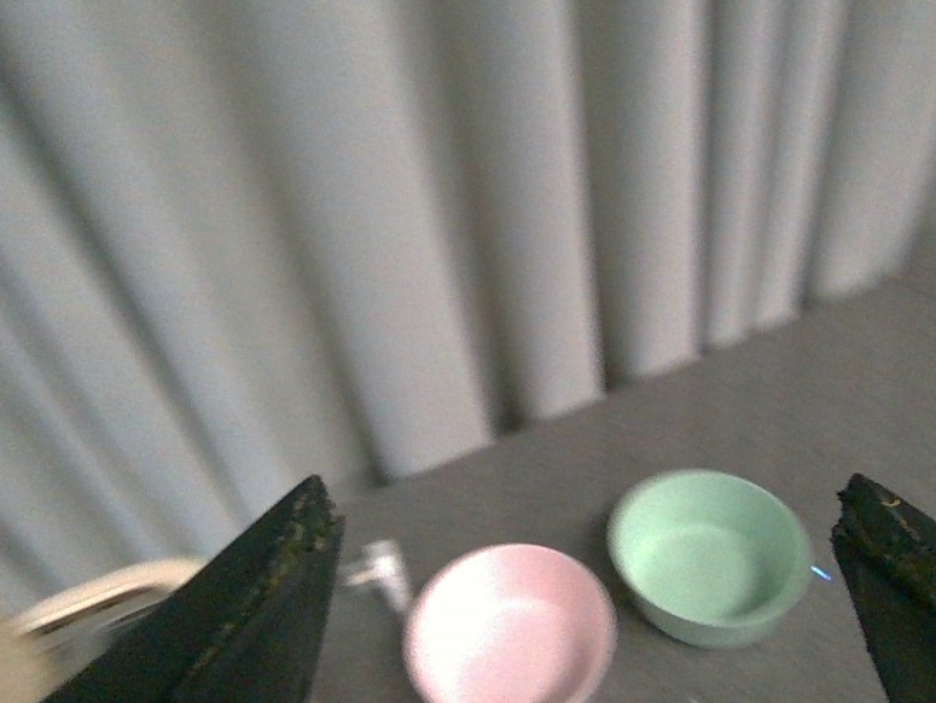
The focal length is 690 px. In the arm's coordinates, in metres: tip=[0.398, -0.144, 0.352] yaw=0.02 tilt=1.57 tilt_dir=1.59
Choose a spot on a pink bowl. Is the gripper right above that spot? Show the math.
Pink bowl: at (512, 639)
Where the gripper would land: below the picture
Offset right in the picture ≈ -0.040 m
Offset up in the picture ≈ 0.210 m
Picture right, in the arm's axes = (cos(yaw), sin(yaw)) = (cos(0.02), sin(0.02)) = (1.000, 0.020)
Picture up, in the arm's axes = (-sin(yaw), cos(yaw)) = (-0.020, 1.000)
Move = offset right × picture right + offset up × picture up = -0.040 × (1.000, 0.020) + 0.210 × (-0.020, 1.000) = (-0.044, 0.209) m
Goal = tip + move = (0.398, -0.144) + (-0.044, 0.209) = (0.354, 0.065) m
Distance to move = √((-0.044)² + 0.209²) = 0.214 m
Lined up (within 0.02 m)? 0.214 ≥ 0.02, so no
